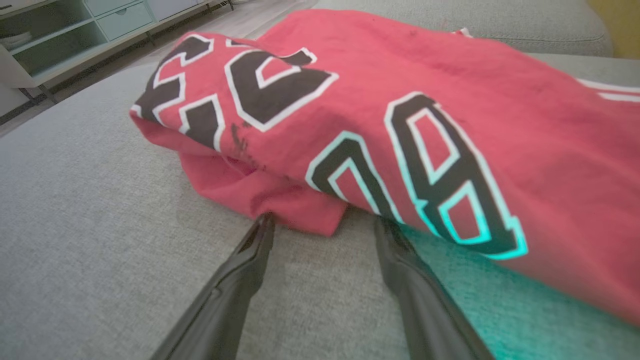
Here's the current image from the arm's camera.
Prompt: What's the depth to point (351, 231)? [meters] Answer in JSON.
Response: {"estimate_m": 0.100}

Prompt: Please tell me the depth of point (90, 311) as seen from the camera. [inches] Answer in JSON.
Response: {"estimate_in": 3.9}

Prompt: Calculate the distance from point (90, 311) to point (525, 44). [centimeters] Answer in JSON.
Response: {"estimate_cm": 51.8}

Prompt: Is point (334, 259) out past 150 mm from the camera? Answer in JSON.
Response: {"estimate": false}

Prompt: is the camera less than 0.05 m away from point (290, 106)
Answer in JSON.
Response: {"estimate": false}

